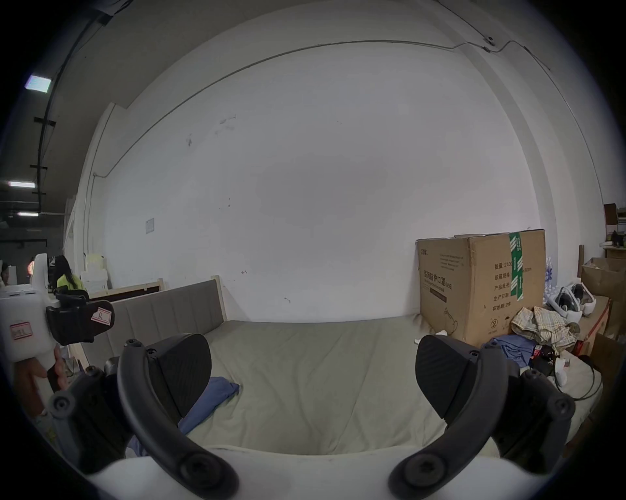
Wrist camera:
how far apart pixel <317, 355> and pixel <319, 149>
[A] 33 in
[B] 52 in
B
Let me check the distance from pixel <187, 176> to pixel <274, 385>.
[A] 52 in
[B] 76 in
B
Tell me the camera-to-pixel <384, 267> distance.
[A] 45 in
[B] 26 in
A
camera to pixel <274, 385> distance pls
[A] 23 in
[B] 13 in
A
